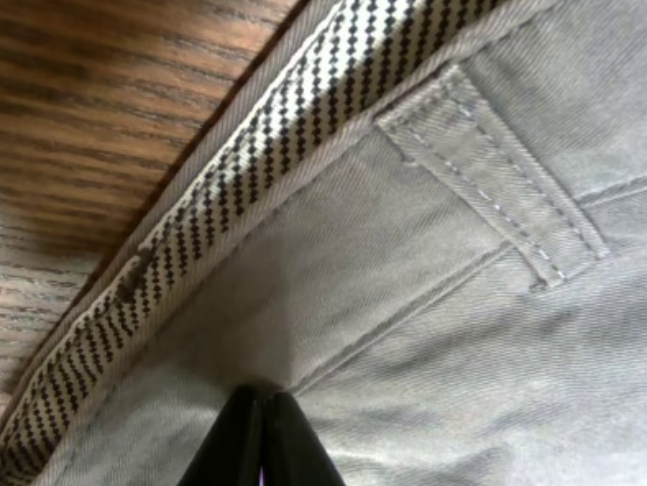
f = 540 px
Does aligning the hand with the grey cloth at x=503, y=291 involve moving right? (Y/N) Y
